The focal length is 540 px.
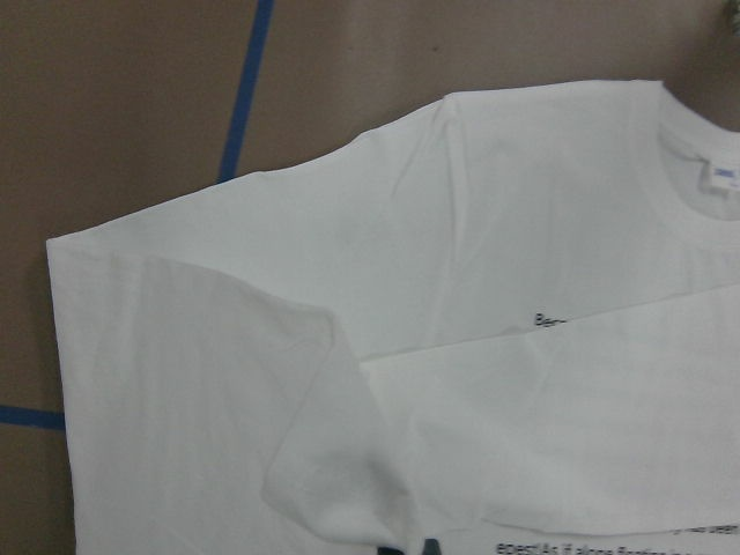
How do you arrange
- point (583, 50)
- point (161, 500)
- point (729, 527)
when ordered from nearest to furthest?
point (161, 500) < point (729, 527) < point (583, 50)

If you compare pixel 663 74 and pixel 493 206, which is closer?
pixel 493 206

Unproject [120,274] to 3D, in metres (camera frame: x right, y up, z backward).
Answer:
(-0.156, 0.004, -0.336)

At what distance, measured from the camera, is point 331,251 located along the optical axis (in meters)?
0.35

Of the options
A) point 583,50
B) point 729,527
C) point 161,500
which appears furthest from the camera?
point 583,50

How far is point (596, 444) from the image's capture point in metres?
0.35

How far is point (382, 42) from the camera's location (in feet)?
1.22

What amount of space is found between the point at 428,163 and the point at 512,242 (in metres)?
0.08

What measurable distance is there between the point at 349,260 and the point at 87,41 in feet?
0.71

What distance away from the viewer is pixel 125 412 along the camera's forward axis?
328 millimetres

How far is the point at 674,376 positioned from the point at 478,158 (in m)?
0.20

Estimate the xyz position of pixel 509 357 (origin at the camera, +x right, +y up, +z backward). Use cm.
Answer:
(9.1, -5.1, -35.2)

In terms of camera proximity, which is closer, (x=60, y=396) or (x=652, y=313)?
(x=60, y=396)

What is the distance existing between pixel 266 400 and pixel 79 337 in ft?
0.40

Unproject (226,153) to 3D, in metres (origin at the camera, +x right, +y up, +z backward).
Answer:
(-0.095, 0.084, -0.355)

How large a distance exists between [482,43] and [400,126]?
3.53 inches

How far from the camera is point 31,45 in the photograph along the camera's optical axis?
0.33m

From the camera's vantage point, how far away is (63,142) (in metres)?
0.33

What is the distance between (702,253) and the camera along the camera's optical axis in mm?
382

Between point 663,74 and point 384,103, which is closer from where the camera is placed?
point 384,103

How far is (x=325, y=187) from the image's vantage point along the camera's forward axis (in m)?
0.35

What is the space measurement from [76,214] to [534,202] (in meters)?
0.30

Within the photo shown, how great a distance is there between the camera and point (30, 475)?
32.5cm
